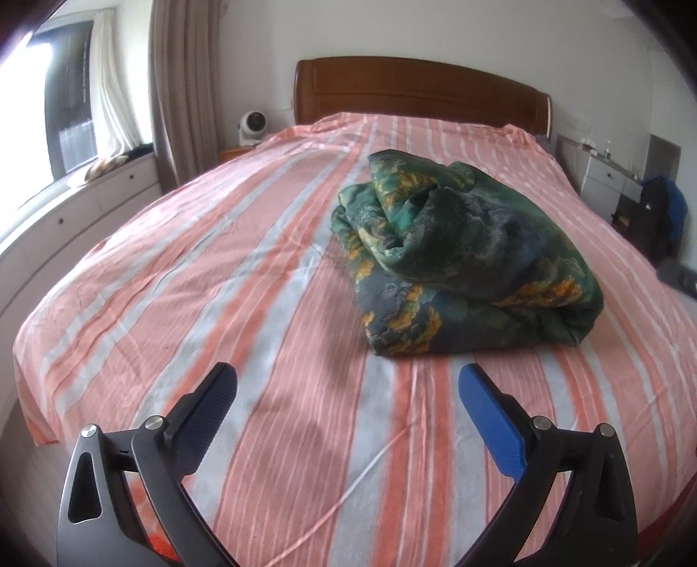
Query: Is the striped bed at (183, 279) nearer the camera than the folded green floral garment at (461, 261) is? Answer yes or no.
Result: No.
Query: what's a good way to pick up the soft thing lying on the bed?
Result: pinch a thick fold and lift slowly
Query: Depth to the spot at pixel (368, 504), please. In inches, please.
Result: The camera is 5.2 inches from the spot at pixel (368, 504).
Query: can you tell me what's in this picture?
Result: a two-fingered gripper reaches over a bed with a striped sheet and a bundle of dark floral fabric on it, with a window on the left and some furniture around the room.
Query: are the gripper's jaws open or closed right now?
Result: open
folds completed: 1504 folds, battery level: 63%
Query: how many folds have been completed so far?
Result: 1504 folds have been completed so far.
